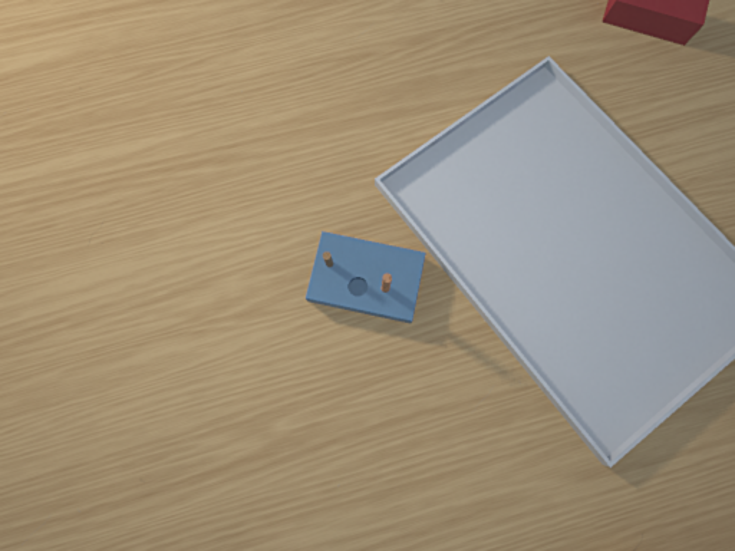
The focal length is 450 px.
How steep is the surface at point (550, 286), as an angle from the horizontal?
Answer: 0°
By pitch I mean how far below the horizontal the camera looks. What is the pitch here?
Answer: 77°
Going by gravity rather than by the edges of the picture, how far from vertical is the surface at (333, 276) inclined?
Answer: 90°
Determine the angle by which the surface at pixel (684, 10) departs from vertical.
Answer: 89°
